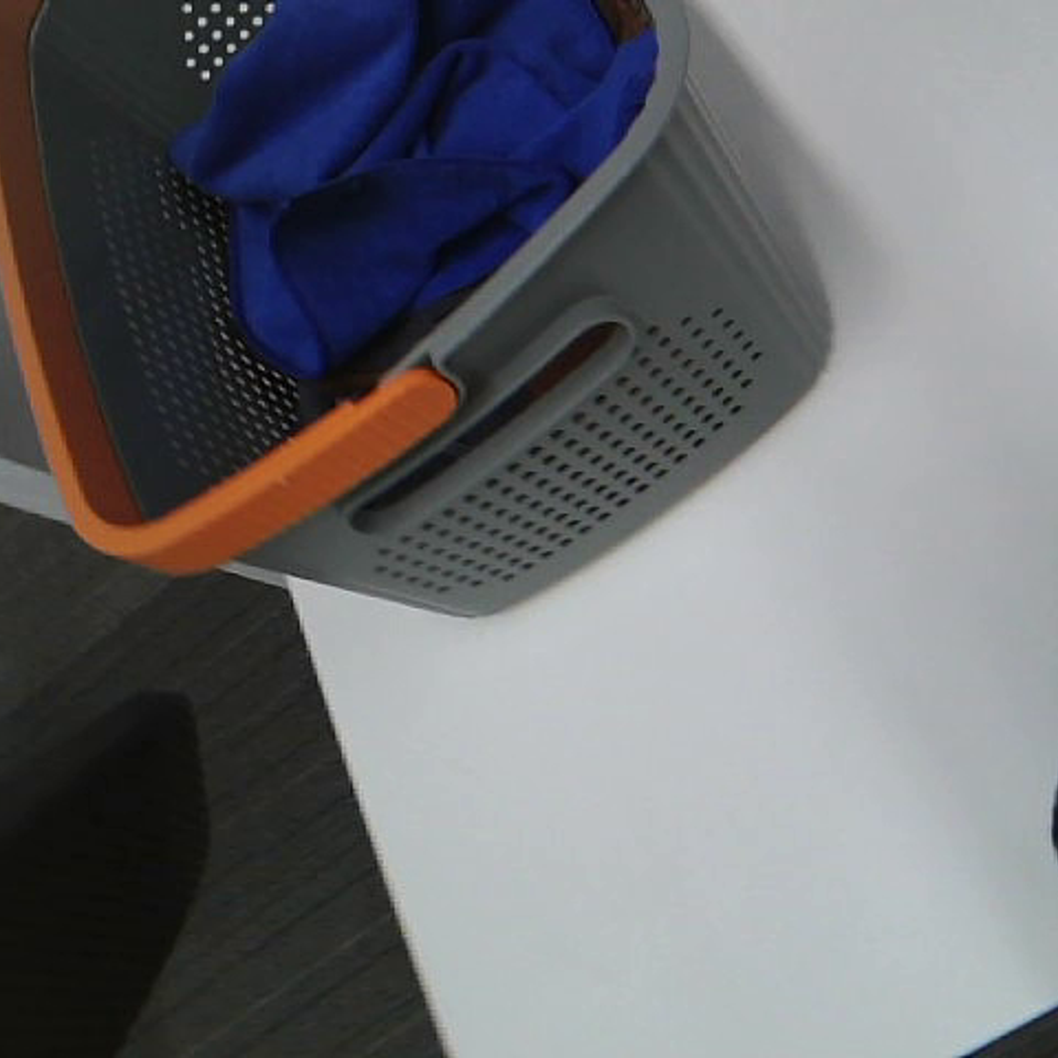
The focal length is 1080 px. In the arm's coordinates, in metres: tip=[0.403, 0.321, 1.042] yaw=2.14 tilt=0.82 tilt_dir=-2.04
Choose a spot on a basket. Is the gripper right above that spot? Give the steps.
Basket: at (646, 336)
Going straight down, the gripper lands at: (1032, 820)
Offset right in the image: about -0.093 m
Offset up in the image: about 0.155 m
Image right, in the arm's axes = (cos(yaw), sin(yaw)) = (cos(2.14), sin(2.14)) = (-0.539, 0.842)
Image up, in the arm's axes = (-sin(yaw), cos(yaw)) = (-0.842, -0.539)
Move = offset right * image right + offset up * image up = -0.093 * (-0.539, 0.842) + 0.155 * (-0.842, -0.539) = (-0.080, -0.162) m
Goal = tip + move = (0.403, 0.321) + (-0.080, -0.162) = (0.323, 0.159) m
Distance to move = sqrt((-0.080)^2 + (-0.162)^2) = 0.181 m
Lined up (within 0.02 m)? 0.181 >= 0.02, so no
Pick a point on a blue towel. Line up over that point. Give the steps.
Blue towel: at (342, 186)
Going straight down, the gripper lands at: (1032, 820)
Offset right in the image: about -0.235 m
Offset up in the image: about 0.252 m
Image right, in the arm's axes = (cos(yaw), sin(yaw)) = (cos(2.14), sin(2.14)) = (-0.539, 0.842)
Image up, in the arm's axes = (-sin(yaw), cos(yaw)) = (-0.842, -0.539)
Move = offset right * image right + offset up * image up = -0.235 * (-0.539, 0.842) + 0.252 * (-0.842, -0.539) = (-0.086, -0.334) m
Goal = tip + move = (0.403, 0.321) + (-0.086, -0.334) = (0.317, -0.013) m
Distance to move = sqrt((-0.086)^2 + (-0.334)^2) = 0.345 m
Lined up before moving (within 0.02 m)? 0.345 >= 0.02, so no
